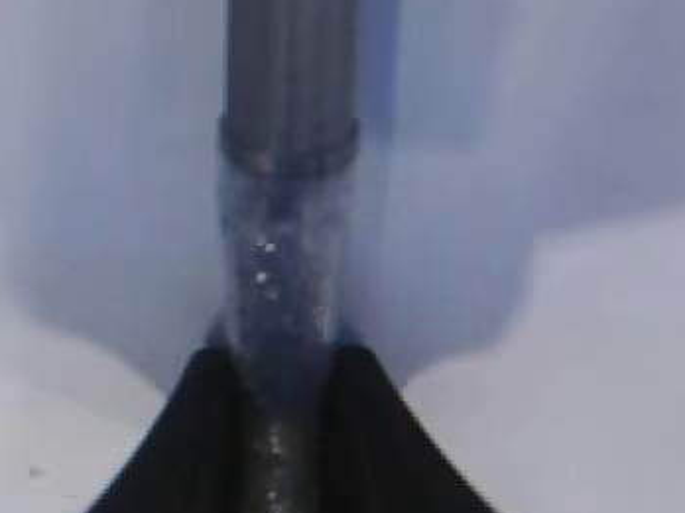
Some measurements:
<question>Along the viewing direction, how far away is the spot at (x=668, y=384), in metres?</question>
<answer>approx. 0.122 metres</answer>
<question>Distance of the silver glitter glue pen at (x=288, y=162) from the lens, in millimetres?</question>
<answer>approx. 100 millimetres</answer>
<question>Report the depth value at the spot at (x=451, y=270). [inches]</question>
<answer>approx. 4.4 inches</answer>
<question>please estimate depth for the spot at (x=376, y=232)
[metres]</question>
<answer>approx. 0.109 metres</answer>
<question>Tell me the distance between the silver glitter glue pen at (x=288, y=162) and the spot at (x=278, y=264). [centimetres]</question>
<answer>approx. 1.3 centimetres</answer>
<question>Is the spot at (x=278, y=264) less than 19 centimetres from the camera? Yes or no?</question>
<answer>yes</answer>
